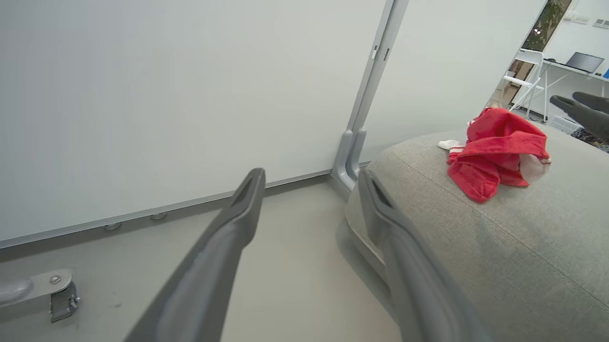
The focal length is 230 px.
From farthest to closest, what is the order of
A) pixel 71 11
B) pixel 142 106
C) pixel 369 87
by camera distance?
pixel 369 87, pixel 142 106, pixel 71 11

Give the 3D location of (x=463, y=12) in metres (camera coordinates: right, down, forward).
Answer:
(0.526, -0.506, 0.743)

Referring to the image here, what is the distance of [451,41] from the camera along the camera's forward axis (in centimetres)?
79.6

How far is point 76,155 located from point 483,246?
2.360ft

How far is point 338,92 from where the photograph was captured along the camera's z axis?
66.3 cm

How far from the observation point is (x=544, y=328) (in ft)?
0.96

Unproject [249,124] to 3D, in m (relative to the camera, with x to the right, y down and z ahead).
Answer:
(-0.137, -0.095, 0.565)

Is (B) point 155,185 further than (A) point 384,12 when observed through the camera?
No

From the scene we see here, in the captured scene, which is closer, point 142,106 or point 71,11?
point 71,11

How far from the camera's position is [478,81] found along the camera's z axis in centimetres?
107.3

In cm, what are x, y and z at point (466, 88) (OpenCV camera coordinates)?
(74.8, -34.8, 105.1)

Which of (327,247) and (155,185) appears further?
(327,247)

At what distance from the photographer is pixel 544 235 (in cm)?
32.7

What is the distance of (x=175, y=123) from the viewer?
473 millimetres

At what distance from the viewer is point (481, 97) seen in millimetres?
1186

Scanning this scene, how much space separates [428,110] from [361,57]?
1.670 feet

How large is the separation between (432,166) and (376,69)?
1.243ft

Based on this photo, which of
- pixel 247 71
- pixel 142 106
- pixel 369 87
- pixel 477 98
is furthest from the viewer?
pixel 477 98

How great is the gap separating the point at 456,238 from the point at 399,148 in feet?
0.69

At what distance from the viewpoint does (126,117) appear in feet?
1.37

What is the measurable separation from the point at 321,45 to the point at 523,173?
47.8 cm

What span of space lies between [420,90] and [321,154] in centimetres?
46.5

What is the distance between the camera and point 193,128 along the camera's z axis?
1.631 ft
